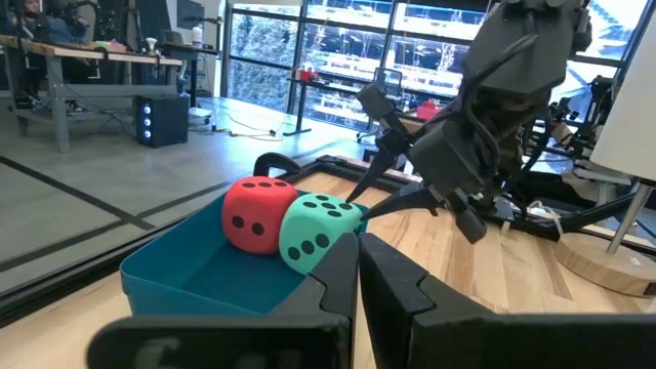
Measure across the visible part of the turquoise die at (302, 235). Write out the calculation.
True size ≈ 10.6 cm
Opposite edges: (280, 256), (343, 199)
Apparent size = √((343 − 280)² + (256 − 199)²) = 85 px
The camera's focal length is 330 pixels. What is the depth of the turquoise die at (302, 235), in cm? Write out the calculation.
Distance from the camera = focal length × true size ÷ apparent size = 330 × 10.6 ÷ 85 = 41.2 cm
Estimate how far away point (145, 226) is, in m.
1.990
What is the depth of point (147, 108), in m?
3.224
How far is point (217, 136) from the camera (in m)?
4.080
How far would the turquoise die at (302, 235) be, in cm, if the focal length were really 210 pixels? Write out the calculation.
Distance from the camera = focal length × true size ÷ apparent size = 210 × 10.6 ÷ 85 = 26.2 cm
